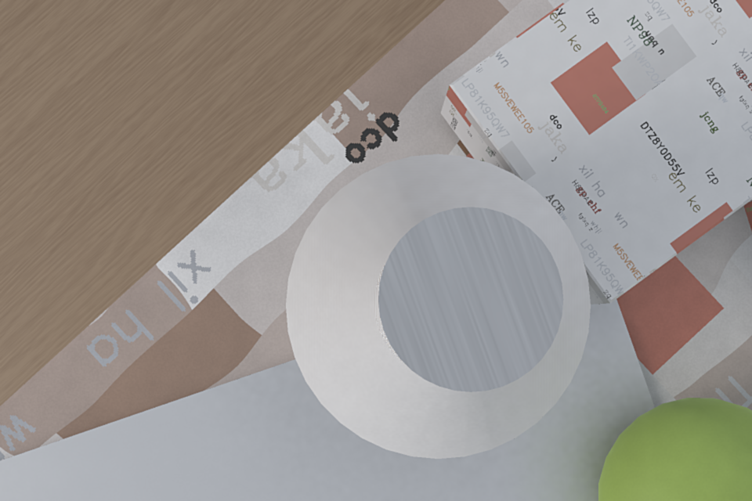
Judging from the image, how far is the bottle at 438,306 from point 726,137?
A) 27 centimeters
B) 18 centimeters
A
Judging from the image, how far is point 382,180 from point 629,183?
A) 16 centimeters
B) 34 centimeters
A
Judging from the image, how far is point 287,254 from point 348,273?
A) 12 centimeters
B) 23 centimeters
B
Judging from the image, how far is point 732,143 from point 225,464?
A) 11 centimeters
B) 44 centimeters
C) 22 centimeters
C
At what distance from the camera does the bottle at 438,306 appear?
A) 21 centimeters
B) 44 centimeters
A
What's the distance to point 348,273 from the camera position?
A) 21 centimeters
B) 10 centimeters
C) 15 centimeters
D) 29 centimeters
D
